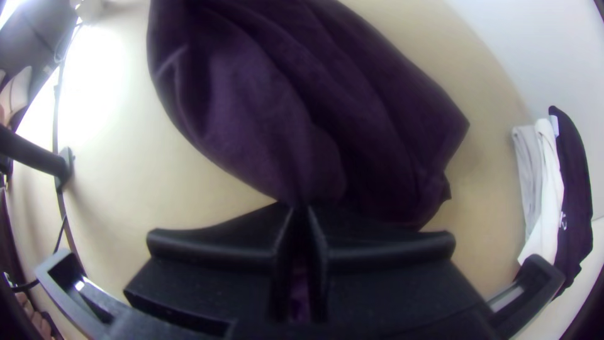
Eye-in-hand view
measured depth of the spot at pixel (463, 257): 16.4 cm
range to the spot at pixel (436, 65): 24.0 cm
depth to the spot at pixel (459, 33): 28.5 cm
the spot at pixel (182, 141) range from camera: 17.4 cm
